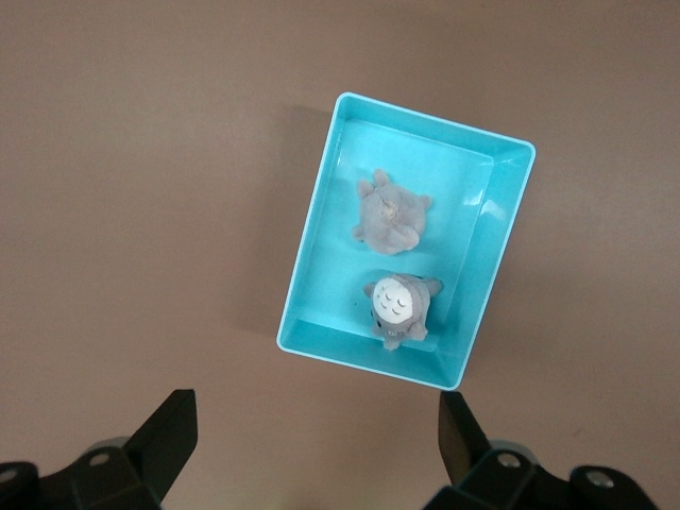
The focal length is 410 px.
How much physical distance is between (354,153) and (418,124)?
0.101 meters

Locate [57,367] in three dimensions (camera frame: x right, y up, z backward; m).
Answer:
(-0.437, -0.165, -0.625)

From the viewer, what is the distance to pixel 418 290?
0.546 meters

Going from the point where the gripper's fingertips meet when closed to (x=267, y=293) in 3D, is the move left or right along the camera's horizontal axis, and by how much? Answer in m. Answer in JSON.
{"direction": "left", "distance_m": 0.102}

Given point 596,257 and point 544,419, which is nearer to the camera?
point 596,257

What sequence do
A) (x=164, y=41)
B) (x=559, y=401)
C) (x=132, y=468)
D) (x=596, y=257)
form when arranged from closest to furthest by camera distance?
1. (x=132, y=468)
2. (x=164, y=41)
3. (x=596, y=257)
4. (x=559, y=401)

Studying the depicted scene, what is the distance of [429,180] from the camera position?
0.586 m

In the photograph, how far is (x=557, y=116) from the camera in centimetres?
57.1

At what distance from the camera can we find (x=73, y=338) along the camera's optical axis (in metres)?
0.618

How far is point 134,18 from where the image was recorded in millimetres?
543

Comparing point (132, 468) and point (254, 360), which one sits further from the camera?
point (254, 360)

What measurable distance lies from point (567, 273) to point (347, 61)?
1.449ft

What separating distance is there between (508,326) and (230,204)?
1.483ft

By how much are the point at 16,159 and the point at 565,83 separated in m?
0.772

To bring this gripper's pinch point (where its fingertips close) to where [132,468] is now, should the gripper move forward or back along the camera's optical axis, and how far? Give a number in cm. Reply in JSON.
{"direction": "back", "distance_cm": 5.8}

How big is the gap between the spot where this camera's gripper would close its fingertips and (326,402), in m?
0.503

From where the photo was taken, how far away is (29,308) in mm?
609

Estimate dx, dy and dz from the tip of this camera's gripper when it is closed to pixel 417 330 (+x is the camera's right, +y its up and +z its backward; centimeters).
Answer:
(10.6, -3.0, -37.1)

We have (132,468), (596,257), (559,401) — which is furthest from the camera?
(559,401)

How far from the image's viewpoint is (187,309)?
61.3 cm

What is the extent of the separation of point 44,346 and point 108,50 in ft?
1.452

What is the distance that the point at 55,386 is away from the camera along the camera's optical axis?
631mm

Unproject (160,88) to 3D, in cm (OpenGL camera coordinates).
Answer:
(-24.9, 23.4, -55.9)

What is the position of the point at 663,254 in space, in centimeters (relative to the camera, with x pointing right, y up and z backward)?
(47.6, 0.8, -60.6)

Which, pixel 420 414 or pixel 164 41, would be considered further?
pixel 420 414

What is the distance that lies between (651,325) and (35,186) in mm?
934

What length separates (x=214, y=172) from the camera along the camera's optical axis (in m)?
0.579
